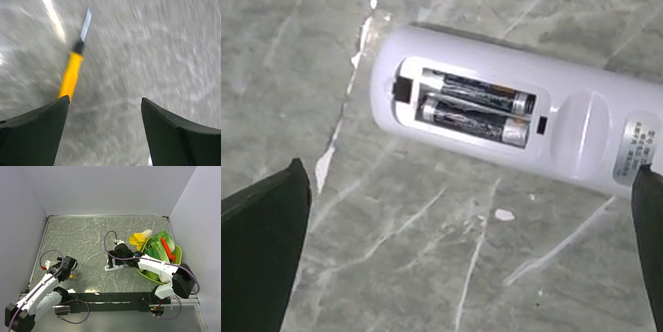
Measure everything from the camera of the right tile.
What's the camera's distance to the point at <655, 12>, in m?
0.203m
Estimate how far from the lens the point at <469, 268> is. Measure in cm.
26.3cm
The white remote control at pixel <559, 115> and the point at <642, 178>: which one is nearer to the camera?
The point at <642, 178>
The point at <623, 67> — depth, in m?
0.213m
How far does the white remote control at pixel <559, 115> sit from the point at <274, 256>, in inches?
4.5in
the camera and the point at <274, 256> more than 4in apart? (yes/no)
Yes
